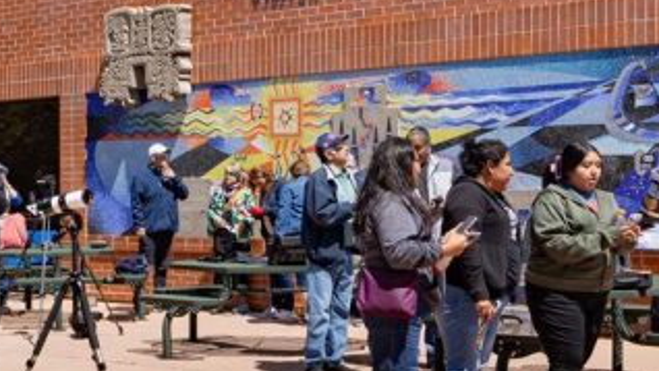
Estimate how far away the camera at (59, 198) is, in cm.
828.9
